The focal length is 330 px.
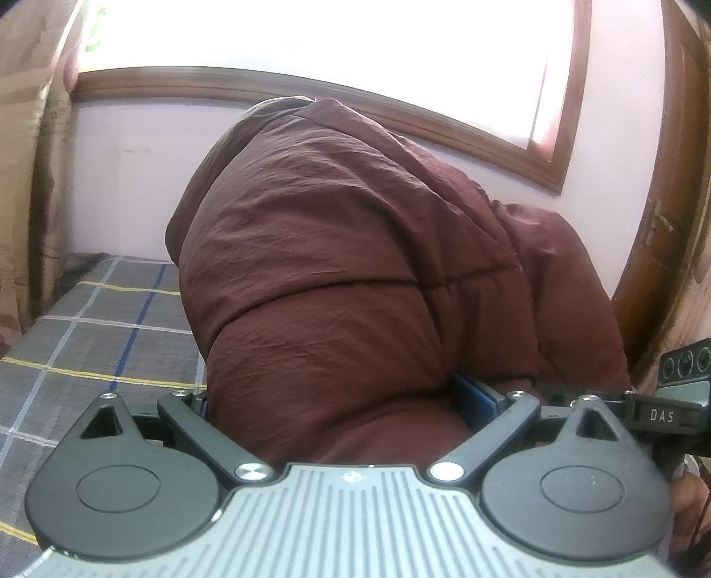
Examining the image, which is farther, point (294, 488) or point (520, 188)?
point (520, 188)

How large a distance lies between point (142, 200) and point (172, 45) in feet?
0.859

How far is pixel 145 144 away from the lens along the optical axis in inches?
15.70

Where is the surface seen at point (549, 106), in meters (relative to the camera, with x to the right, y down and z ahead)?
(0.431, -0.429, 0.559)

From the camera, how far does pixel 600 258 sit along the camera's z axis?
30.28 inches

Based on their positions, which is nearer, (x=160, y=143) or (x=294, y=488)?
(x=294, y=488)

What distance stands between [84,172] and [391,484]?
23.41 inches

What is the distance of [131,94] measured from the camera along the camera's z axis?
0.357 metres

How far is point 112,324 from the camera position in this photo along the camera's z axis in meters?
0.314

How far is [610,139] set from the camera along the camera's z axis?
23.94 inches

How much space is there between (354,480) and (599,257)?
1004 mm

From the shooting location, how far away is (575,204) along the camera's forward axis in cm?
67.6

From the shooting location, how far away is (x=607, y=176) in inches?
25.88

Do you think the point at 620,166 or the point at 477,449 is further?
the point at 620,166

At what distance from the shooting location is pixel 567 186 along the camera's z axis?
64.9 cm

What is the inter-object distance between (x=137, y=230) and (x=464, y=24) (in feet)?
2.396

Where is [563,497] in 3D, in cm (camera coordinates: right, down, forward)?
(4.2, 3.9, 4.9)

